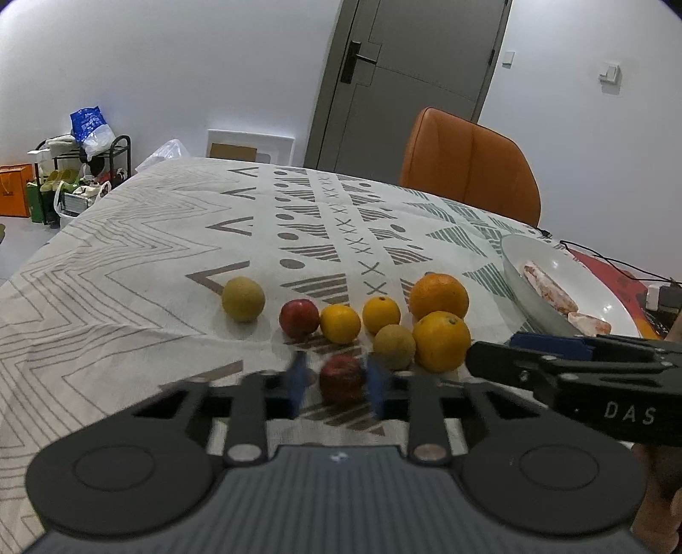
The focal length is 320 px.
the patterned tablecloth near column 128, row 298 depth estimate: 17 cm
Distance (the small red apple near column 342, row 377, the shoe rack near column 85, row 171): 182 cm
point column 169, row 131 depth value: 134 cm
point column 579, row 131 z distance from camera: 84 cm
camera range to point column 258, row 90: 131 cm
the orange chair near column 469, row 162 z-depth: 74 cm
